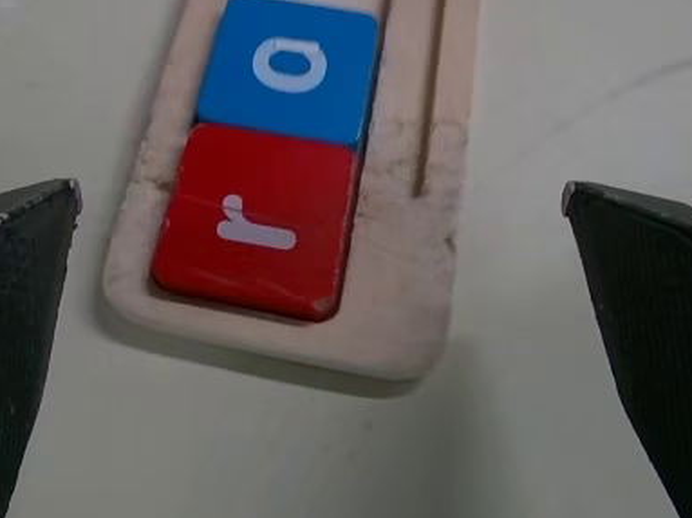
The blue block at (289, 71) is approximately 3.4cm in width.
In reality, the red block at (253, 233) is 3.3cm wide.
